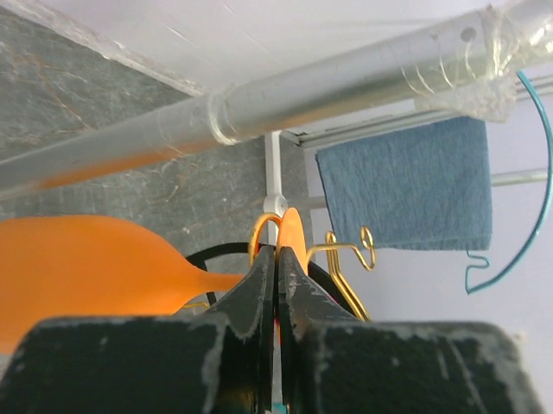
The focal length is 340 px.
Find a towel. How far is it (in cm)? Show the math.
Position in the image: (416, 185)
Endpoints: (326, 197), (490, 181)
Span in pixels = √((490 − 326)² + (197 − 181)²) = 165 px
True span ≈ 23.2 cm
Depth = focal length × true span ÷ span in pixels = 340 × 23.2 ÷ 165 = 47.8 cm
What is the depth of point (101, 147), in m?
0.164
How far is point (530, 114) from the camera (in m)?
0.719
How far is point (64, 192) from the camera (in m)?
0.333
